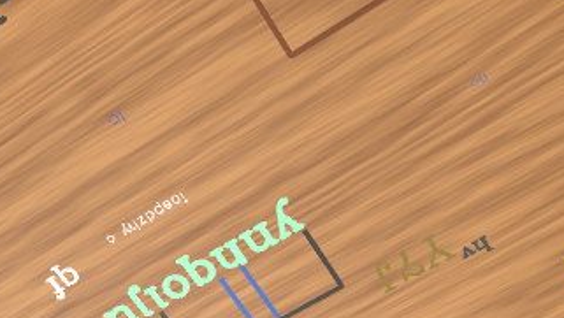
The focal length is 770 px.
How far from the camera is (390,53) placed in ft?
0.706

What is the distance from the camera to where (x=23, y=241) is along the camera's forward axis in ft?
0.744

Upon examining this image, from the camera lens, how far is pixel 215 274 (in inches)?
9.25

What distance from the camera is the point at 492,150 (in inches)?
8.93

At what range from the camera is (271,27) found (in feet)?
0.690

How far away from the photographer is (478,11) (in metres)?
0.213
